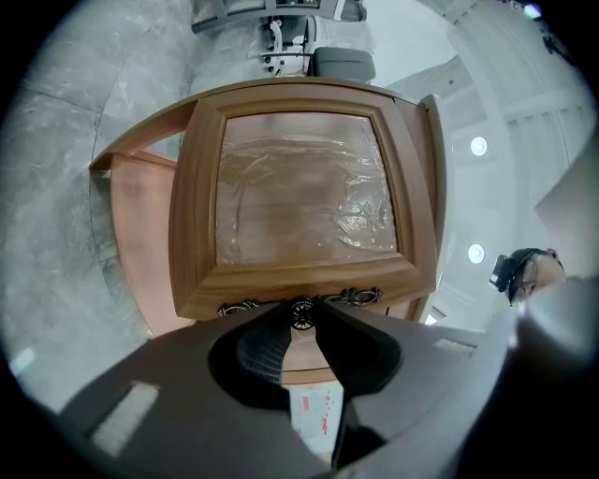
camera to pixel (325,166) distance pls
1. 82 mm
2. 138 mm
2. 138 mm
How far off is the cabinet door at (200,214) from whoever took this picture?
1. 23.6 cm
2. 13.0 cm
2. 13.0 cm
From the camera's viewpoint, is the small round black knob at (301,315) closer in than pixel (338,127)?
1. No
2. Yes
2. Yes
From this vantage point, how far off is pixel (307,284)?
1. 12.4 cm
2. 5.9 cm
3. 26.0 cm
1. 12.4 cm
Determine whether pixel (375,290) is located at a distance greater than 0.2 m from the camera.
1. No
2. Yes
1. No
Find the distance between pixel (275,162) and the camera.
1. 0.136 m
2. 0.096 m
1. 0.136 m
